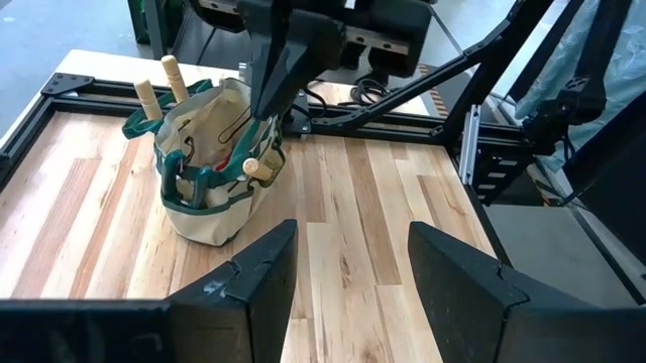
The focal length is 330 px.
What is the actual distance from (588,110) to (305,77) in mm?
709

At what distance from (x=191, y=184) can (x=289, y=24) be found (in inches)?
7.79

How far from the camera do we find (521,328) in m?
0.054

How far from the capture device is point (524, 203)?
78.80 inches

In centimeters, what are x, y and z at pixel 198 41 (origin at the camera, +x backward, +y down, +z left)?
(-215.5, -94.6, 84.0)

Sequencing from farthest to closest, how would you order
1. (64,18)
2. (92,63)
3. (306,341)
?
(64,18), (92,63), (306,341)

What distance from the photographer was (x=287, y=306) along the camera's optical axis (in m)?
0.091

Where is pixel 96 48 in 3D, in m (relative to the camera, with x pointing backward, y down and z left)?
(-2.037, -0.854, 1.440)

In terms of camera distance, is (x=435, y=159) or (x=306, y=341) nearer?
(x=306, y=341)

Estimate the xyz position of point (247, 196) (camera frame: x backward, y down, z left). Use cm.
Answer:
(-39.0, 1.4, 9.2)

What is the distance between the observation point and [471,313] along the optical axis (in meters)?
0.069

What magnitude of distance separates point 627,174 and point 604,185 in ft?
0.464

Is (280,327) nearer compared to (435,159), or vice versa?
(280,327)

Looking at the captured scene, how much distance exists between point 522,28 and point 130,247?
0.659 m

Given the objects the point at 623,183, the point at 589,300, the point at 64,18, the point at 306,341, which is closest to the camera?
the point at 306,341

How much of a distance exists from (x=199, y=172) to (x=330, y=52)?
188mm

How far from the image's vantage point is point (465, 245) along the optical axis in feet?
0.278

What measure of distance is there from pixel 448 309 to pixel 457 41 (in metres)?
3.661

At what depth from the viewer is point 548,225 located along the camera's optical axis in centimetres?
192.9

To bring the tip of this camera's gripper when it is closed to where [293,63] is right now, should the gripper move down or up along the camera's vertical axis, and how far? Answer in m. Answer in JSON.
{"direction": "up", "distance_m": 0.104}

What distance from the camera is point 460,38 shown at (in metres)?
3.248

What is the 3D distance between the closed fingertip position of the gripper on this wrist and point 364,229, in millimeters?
420

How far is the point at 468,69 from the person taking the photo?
0.583 meters

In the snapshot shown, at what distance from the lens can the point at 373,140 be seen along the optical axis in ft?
2.223

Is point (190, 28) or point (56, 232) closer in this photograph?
point (56, 232)

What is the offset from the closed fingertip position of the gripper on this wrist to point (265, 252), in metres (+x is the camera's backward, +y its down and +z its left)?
(0.029, -0.002, 0.025)

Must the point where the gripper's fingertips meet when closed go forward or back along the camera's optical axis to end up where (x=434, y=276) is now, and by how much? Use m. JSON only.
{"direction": "back", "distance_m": 0.024}
